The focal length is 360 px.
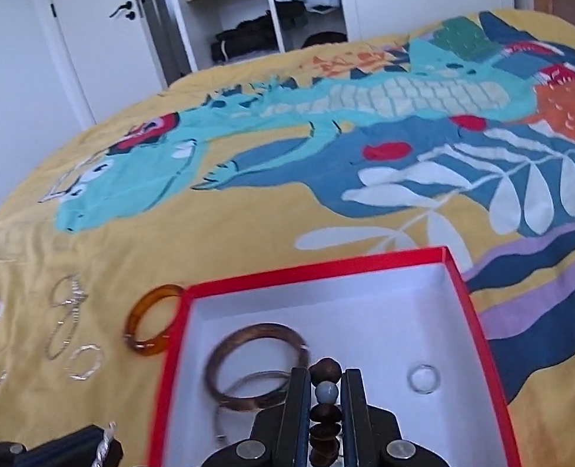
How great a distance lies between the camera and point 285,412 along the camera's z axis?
91 mm

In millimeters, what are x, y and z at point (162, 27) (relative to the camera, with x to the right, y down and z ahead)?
(-694, -1136, 1672)

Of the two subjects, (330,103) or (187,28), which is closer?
(330,103)

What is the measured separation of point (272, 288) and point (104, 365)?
177 mm

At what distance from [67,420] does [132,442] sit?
84 millimetres

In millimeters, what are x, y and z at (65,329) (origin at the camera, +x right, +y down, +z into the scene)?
(-250, 95, 339)

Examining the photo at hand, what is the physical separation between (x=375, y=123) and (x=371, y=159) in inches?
4.40

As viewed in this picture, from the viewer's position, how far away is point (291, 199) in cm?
39.4

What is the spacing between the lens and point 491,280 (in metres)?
0.250

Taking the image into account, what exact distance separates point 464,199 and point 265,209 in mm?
206

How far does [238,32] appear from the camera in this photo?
150.1 cm

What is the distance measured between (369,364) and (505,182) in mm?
253

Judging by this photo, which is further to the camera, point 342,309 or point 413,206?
point 413,206

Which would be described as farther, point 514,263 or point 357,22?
point 357,22

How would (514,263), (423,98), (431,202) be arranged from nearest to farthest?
(514,263), (431,202), (423,98)

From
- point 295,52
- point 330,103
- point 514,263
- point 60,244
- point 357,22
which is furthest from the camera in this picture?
point 357,22

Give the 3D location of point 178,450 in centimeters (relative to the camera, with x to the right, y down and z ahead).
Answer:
(-7.6, 14.0, 20.2)

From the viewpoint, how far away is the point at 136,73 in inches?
69.61

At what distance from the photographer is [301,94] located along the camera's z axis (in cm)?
70.0

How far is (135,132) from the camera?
0.841 metres

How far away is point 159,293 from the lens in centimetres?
33.7

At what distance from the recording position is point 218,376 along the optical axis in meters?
0.249

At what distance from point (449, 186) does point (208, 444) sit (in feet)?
1.051
